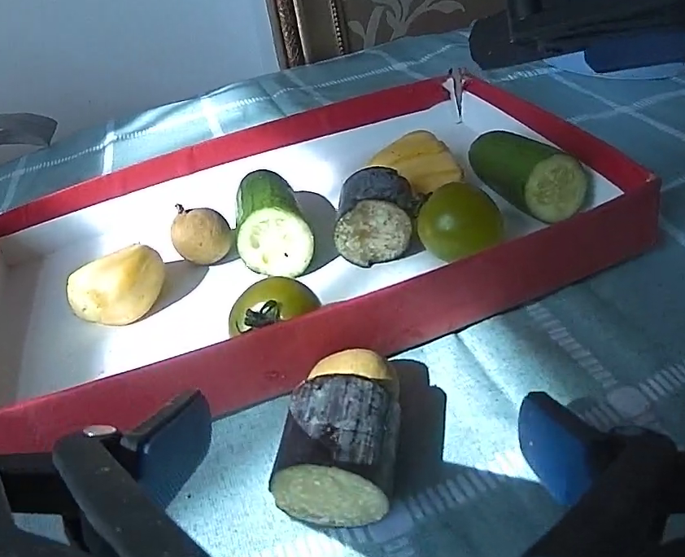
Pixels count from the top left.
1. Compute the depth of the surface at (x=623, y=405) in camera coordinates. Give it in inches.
approximately 7.2 inches
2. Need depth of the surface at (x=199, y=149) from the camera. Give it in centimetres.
approximately 34.8 centimetres
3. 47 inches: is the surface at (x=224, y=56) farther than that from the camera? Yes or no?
no
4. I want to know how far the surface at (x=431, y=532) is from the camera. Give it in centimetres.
approximately 16.1 centimetres
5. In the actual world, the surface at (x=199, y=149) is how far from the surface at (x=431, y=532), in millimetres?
approximately 262 millimetres
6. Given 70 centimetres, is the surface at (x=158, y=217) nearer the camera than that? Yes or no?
yes
